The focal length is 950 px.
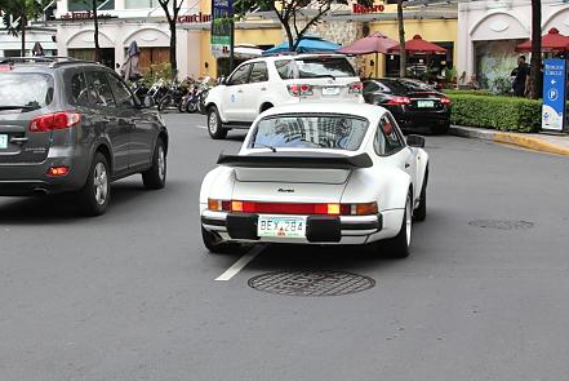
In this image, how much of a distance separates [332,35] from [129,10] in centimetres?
1378

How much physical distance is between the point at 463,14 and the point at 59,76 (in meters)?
28.6

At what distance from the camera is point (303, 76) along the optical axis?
20.0 metres

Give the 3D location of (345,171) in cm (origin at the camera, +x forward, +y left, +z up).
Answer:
(799, -51, 16)

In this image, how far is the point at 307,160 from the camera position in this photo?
7880mm

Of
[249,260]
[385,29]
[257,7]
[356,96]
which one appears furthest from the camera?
[385,29]

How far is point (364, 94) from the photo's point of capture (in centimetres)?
2368

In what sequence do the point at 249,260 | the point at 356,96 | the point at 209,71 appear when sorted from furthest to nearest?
the point at 209,71 → the point at 356,96 → the point at 249,260

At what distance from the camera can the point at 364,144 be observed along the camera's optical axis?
8525mm

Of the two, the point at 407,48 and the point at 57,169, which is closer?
the point at 57,169

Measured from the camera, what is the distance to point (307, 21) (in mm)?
40610

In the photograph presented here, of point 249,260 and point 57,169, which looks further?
point 57,169

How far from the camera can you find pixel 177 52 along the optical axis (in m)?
49.5

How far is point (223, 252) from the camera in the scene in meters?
8.80

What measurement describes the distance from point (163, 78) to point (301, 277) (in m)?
29.0

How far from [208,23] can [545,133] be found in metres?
26.5

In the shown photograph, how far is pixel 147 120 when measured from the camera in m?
12.7

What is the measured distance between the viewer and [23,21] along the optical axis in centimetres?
4443

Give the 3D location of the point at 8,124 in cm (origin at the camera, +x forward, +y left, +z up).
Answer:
(1026, 302, 72)

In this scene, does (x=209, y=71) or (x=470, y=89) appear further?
(x=209, y=71)

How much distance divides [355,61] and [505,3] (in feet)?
30.7

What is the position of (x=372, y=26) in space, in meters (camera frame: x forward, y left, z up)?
(41.18, -3.80, 7.11)

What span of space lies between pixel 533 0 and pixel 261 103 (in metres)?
7.50
